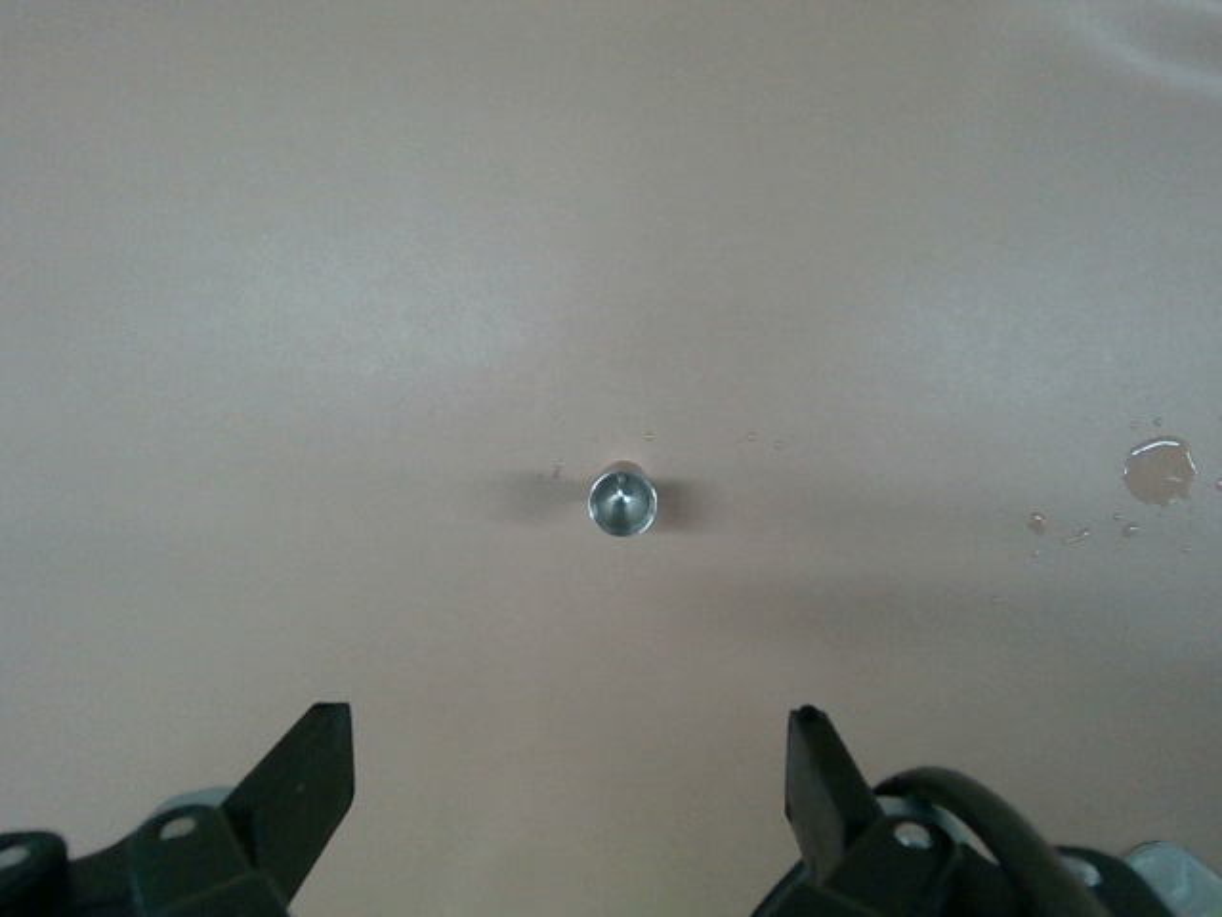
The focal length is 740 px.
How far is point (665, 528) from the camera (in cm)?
64.1
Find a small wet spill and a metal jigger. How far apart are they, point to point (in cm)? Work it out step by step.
Small wet spill: pixel (1159, 469), depth ~ 63.3 cm
Metal jigger: pixel (623, 501), depth ~ 58.3 cm
Offset across the image ~ 46.5 cm
Depth offset = 63.3 - 58.3 = 5.0 cm
Total distance = sqrt(offset across the image**2 + depth offset**2) = sqrt(46.5**2 + 5.0**2) = 46.8 cm
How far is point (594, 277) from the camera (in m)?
0.620
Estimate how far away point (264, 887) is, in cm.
9.0
